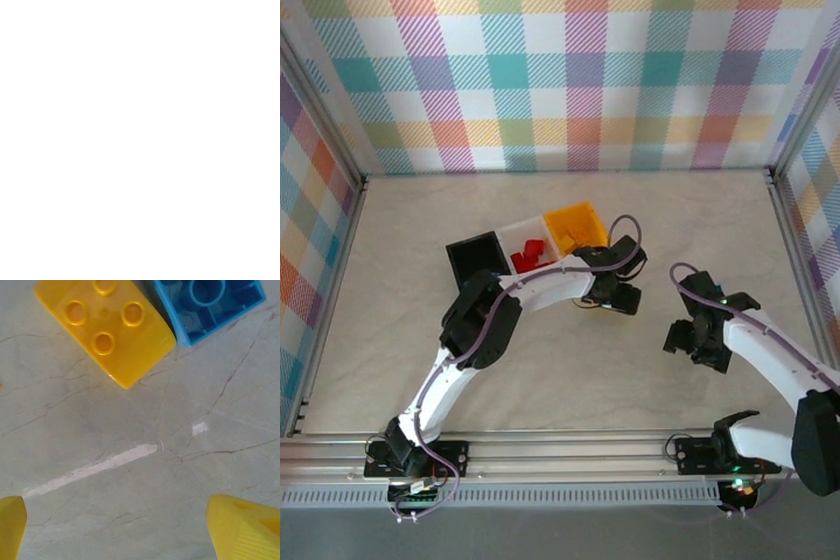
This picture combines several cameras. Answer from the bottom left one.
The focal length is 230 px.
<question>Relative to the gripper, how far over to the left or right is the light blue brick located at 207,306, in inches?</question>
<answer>1.4 inches right</answer>
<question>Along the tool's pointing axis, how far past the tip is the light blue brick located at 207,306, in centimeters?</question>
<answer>3.0 centimeters</answer>
